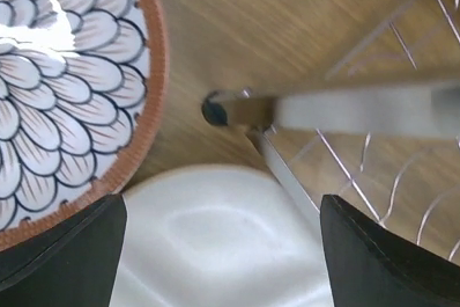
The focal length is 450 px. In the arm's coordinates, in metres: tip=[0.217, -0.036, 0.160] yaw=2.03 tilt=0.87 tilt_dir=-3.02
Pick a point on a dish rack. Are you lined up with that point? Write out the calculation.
Dish rack: at (425, 128)
Spot straight below the gripper: (145, 164)
Error right in the image ~ 0.045 m
Error up in the image ~ 0.027 m
Image right, in the arm's axes = (cos(yaw), sin(yaw)) = (cos(2.03), sin(2.03)) = (-0.443, 0.896)
Image up, in the arm's axes = (-sin(yaw), cos(yaw)) = (-0.896, -0.443)
Move = error right * image right + error up * image up = 0.045 * (-0.443, 0.896) + 0.027 * (-0.896, -0.443) = (-0.044, 0.028) m
Goal = tip + move = (0.217, -0.036) + (-0.044, 0.028) = (0.173, -0.008) m
Distance to move = sqrt((-0.044)**2 + 0.028**2) = 0.052 m
Lined up (within 0.02 m)? 0.052 >= 0.02, so no
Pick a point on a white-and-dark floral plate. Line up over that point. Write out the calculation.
White-and-dark floral plate: at (17, 55)
Spot straight below the gripper: (145, 164)
Error right in the image ~ -0.072 m
Error up in the image ~ 0.065 m
Image right, in the arm's axes = (cos(yaw), sin(yaw)) = (cos(2.03), sin(2.03)) = (-0.443, 0.896)
Image up, in the arm's axes = (-sin(yaw), cos(yaw)) = (-0.896, -0.443)
Move = error right * image right + error up * image up = -0.072 * (-0.443, 0.896) + 0.065 * (-0.896, -0.443) = (-0.026, -0.093) m
Goal = tip + move = (0.217, -0.036) + (-0.026, -0.093) = (0.191, -0.129) m
Distance to move = sqrt((-0.026)**2 + (-0.093)**2) = 0.097 m
Lined up to begin with (within 0.02 m)? 0.097 >= 0.02, so no
